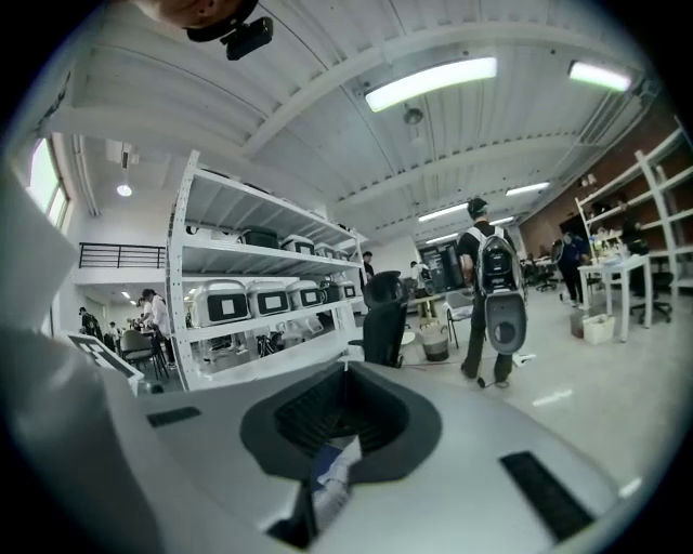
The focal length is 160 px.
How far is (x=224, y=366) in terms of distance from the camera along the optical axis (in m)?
2.97

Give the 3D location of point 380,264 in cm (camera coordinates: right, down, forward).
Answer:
(110.2, -49.5, 544.7)

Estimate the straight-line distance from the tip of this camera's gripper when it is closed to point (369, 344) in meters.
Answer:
0.55

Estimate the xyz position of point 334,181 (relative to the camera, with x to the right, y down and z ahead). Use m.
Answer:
(-0.225, -1.568, 2.371)

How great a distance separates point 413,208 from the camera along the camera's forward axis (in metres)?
3.64

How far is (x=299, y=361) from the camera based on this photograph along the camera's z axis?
1.10 metres

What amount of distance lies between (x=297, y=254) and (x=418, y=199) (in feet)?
10.61

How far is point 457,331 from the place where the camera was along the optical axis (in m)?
2.50

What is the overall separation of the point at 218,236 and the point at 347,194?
2273 millimetres

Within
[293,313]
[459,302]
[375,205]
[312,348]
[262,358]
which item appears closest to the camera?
[293,313]

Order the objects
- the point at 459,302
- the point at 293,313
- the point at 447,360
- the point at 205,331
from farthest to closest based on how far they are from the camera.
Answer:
the point at 459,302 > the point at 447,360 > the point at 293,313 > the point at 205,331

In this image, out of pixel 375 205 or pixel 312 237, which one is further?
pixel 375 205

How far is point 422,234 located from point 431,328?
13.462 feet

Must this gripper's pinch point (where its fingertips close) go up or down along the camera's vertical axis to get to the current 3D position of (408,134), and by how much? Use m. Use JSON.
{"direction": "up", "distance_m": 1.884}

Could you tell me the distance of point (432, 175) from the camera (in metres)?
2.25

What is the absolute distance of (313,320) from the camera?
2260 millimetres

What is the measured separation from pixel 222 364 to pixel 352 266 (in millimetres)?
3839

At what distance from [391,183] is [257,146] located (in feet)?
6.78

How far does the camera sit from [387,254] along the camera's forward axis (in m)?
5.31

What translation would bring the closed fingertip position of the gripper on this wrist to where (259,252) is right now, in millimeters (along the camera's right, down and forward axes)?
(-525, -212, 793)

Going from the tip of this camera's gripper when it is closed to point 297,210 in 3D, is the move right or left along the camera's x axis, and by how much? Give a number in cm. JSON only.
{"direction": "left", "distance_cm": 41.7}

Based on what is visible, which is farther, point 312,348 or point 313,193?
point 313,193

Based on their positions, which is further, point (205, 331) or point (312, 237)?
point (312, 237)

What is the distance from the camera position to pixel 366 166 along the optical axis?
2136 mm

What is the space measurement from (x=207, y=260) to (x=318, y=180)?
2.08 metres

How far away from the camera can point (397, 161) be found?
6.860ft

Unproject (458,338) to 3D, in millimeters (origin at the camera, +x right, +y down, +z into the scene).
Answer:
(1774, 949, 2244)
